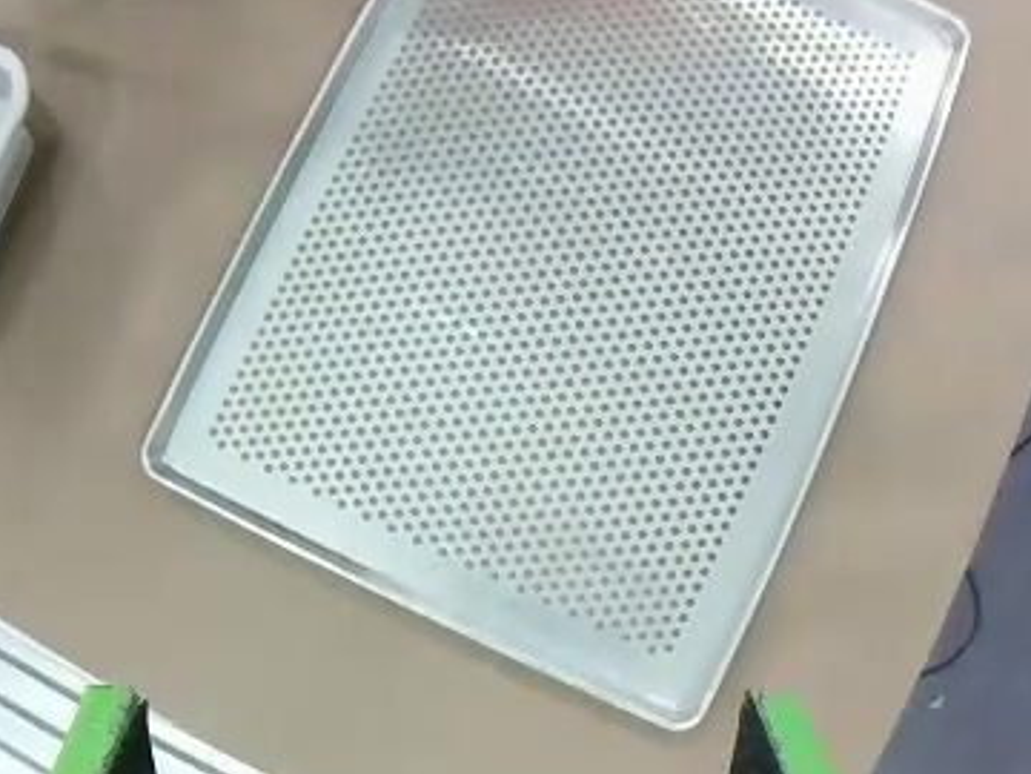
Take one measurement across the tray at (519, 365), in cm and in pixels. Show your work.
Real size: about 30.8 cm
Edge pixels: (302, 132), (842, 389)
Size in pixels = sqrt((842 - 302)^2 + (389 - 132)^2) = 598 px
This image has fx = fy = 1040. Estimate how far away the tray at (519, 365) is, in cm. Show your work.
Distance = focal length * real size / size in pixels = 1040 * 30.8 / 598 = 53.6 cm
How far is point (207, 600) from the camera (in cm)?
51.3
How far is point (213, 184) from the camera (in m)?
0.540
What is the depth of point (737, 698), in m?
0.478
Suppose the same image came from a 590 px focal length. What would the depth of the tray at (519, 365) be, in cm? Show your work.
Distance = focal length * real size / size in pixels = 590 * 30.8 / 598 = 30.4 cm
